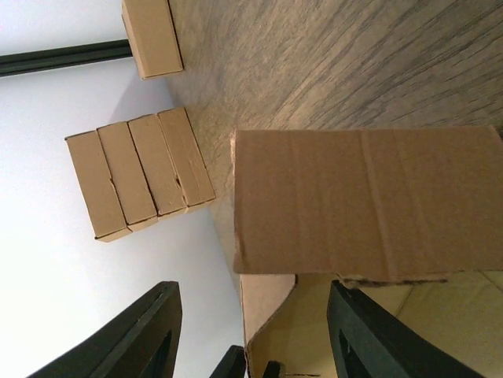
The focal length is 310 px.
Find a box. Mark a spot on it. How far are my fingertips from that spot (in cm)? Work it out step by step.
Where the fingertips would meet: at (255, 299), depth ≈ 9.5 cm
Box: at (147, 20), depth ≈ 44.4 cm
Ahead = object depth - fingertip depth = 44.4 - 9.5 = 34.9 cm
Right of the fingertips ≈ -15.2 cm
Down from the fingertips ≈ -28.1 cm
Total distance = sqrt(ahead^2 + right^2 + down^2) = sqrt(34.9^2 + (-15.2)^2 + (-28.1)^2) = 47.3 cm
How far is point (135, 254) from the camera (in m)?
0.666
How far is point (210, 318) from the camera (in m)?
0.687
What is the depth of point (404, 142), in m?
0.098
